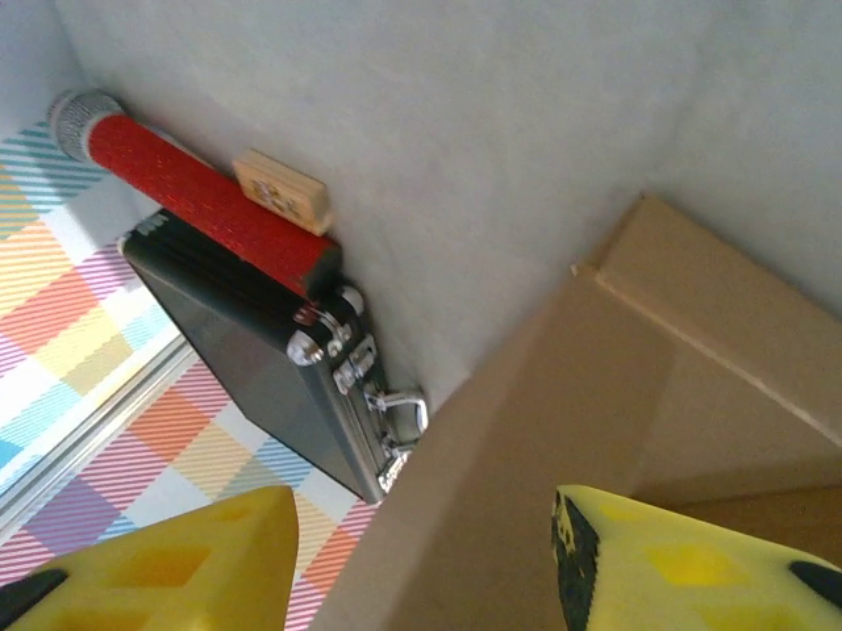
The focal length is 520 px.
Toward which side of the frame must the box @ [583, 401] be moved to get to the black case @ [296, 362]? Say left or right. left
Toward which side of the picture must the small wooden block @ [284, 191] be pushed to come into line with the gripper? right
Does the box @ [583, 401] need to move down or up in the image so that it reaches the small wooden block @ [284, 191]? up
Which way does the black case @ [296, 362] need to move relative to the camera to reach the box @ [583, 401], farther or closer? closer
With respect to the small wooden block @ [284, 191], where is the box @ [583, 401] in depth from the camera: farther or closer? closer
